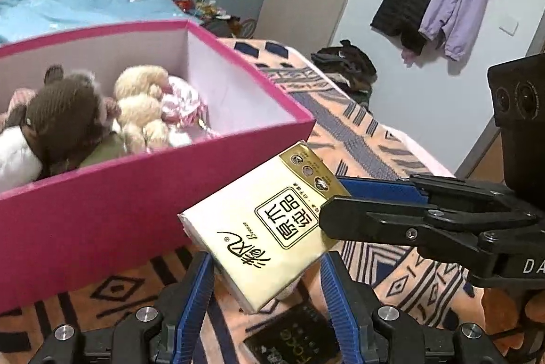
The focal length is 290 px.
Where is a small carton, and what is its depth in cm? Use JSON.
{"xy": [260, 230], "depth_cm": 11.8}
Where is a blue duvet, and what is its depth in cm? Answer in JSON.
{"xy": [116, 2], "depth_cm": 109.5}
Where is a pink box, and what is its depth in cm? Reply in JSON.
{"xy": [56, 227], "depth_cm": 12.3}
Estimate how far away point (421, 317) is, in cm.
22.7
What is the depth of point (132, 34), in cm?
27.8
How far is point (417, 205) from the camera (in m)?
0.110
